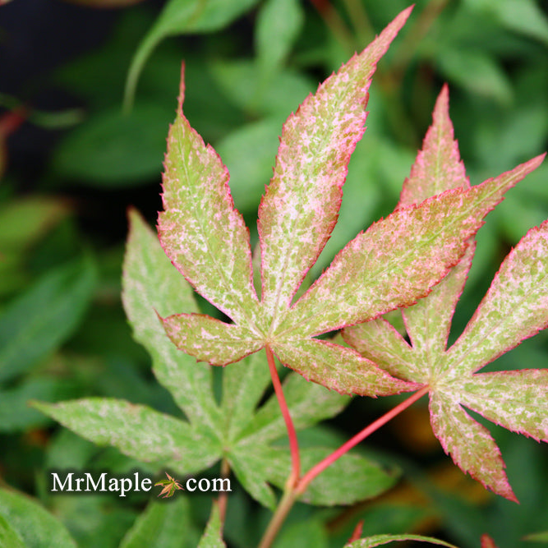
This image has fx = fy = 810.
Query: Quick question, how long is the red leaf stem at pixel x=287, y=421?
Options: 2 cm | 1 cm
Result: 2 cm
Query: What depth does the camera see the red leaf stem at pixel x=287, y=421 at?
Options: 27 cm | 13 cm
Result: 13 cm
